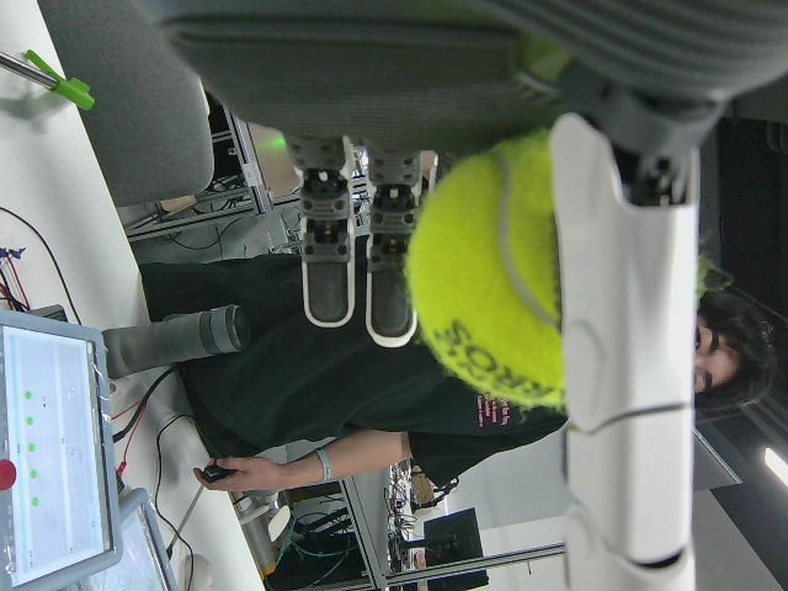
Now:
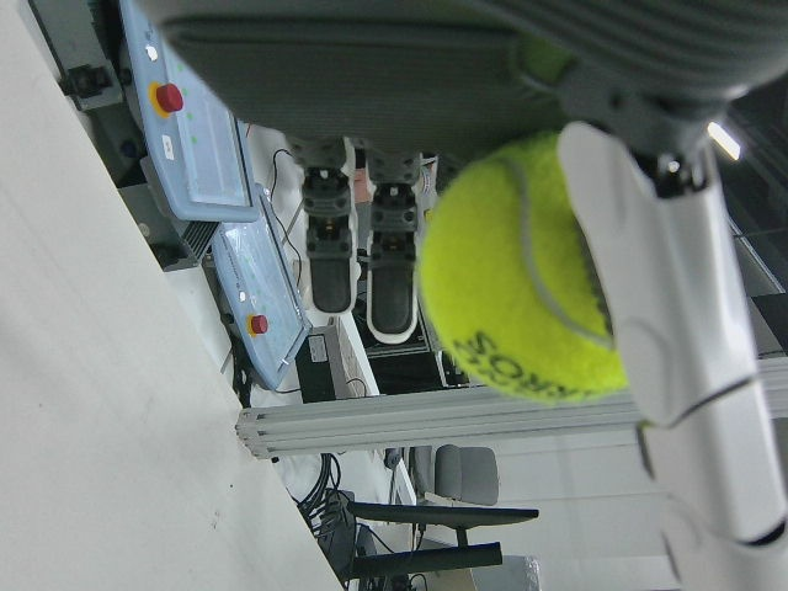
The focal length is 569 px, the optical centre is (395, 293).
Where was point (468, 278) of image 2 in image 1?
moved
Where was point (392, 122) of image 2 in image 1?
on the gripper
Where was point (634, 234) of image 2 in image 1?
moved
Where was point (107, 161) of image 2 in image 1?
out of view
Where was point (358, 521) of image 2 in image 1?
out of view
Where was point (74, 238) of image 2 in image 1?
out of view
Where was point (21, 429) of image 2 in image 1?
out of view
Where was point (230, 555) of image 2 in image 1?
out of view
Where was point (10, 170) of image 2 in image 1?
out of view
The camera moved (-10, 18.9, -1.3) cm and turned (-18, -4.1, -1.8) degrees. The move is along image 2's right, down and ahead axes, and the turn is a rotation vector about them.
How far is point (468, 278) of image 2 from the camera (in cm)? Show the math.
Same point in image 1: it moved, so can't triangulate
Depth by eye: about 14.4 cm
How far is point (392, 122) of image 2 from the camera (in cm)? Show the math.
Same point in image 1: it moves with the camera, so can't triangulate
Depth by eye: about 10.5 cm
